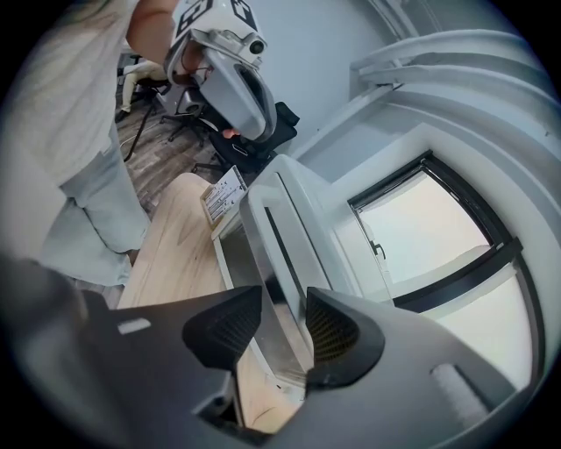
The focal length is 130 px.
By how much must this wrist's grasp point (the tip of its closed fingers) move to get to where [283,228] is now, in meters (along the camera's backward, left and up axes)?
(-0.032, -0.008, 0.047)

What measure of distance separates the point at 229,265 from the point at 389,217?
108.7 centimetres

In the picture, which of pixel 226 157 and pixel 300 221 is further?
pixel 226 157

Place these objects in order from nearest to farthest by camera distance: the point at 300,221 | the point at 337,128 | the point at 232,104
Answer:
the point at 232,104 → the point at 300,221 → the point at 337,128

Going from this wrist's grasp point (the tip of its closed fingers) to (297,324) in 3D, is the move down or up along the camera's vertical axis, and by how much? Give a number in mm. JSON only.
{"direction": "down", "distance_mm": 37}

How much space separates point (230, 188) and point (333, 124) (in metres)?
1.441

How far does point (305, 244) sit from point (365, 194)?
1153 mm

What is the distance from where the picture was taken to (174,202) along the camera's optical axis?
27.4cm

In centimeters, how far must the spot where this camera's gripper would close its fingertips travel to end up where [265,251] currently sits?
3.0

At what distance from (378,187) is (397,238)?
0.453 meters

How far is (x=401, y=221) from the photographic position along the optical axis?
2.452ft

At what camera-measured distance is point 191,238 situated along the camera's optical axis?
27.1 centimetres

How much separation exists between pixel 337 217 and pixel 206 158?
1716mm

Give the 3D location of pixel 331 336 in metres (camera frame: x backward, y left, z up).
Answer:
(-0.062, -0.030, -0.069)

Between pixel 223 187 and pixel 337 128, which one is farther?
pixel 337 128

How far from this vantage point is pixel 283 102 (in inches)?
49.79

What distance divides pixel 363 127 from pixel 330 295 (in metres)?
1.601

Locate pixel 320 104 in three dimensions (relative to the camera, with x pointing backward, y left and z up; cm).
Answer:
(-128.0, -47.3, 146.6)

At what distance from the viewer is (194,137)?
1.347 meters

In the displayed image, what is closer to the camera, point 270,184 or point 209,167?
point 270,184

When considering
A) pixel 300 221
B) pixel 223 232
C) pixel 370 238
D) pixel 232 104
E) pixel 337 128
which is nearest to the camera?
pixel 232 104

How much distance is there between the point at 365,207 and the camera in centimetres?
102.8

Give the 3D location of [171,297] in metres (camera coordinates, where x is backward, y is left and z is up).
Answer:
(-0.188, 0.212, -0.144)

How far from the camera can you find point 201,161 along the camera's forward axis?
127.9cm

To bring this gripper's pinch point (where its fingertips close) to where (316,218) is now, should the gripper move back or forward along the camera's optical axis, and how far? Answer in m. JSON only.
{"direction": "forward", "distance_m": 0.022}

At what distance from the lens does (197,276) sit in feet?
0.798

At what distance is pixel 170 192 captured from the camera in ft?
0.897
